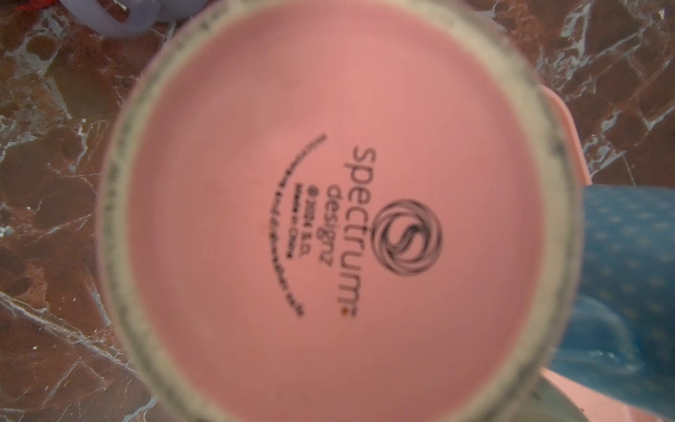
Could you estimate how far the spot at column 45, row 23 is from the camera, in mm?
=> About 163mm.
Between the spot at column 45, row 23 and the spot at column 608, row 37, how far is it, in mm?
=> About 386mm.
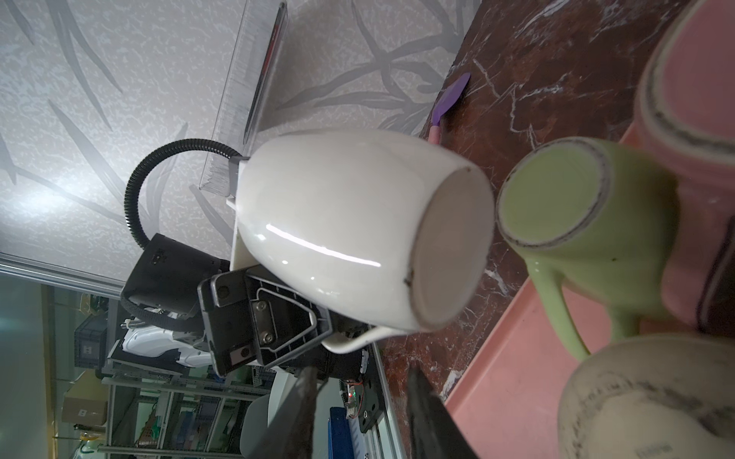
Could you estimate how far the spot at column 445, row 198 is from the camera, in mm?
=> About 73mm.
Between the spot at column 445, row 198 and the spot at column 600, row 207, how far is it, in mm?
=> About 89mm.
